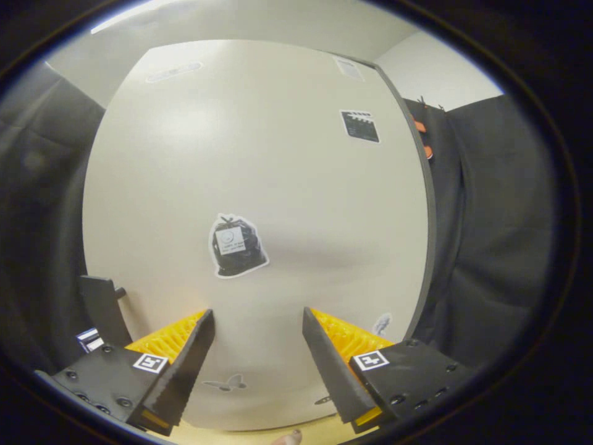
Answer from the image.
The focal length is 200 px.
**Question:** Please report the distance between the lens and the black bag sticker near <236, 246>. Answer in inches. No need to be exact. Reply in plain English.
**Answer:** The estimated depth of the black bag sticker near <236, 246> from the camera is 6 in.

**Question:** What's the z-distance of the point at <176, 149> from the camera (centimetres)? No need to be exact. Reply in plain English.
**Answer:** The depth of the point at <176, 149> is 13 cm.

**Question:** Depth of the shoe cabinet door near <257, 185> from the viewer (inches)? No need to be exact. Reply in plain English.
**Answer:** The range from the camera to the shoe cabinet door near <257, 185> is 6 in.

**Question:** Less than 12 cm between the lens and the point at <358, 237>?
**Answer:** No.

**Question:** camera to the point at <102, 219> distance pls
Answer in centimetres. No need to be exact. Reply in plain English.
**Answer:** The z-distance from the camera to the point at <102, 219> is 11 cm.

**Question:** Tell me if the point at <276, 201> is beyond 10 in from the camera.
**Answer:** No.

